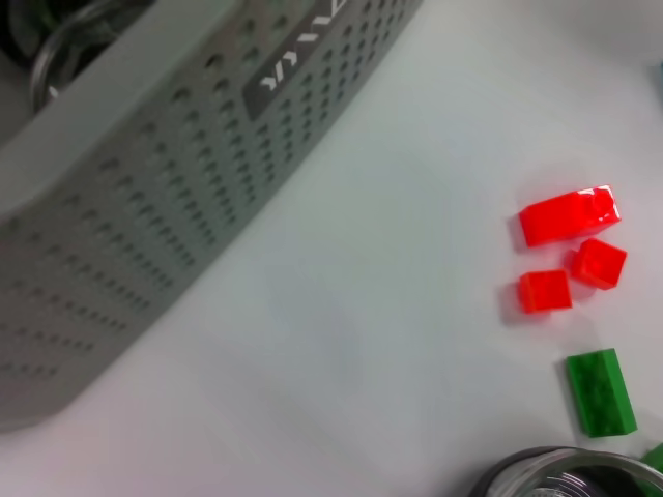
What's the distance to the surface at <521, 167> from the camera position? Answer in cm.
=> Looks like 27.1 centimeters.
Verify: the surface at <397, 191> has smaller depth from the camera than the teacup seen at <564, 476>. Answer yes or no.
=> no
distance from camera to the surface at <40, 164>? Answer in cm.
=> I'd estimate 9.7 centimeters.
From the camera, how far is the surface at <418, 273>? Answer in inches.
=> Roughly 10.1 inches.
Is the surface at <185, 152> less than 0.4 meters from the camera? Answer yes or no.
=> yes
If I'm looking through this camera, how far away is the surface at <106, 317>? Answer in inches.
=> It's about 7.4 inches away.
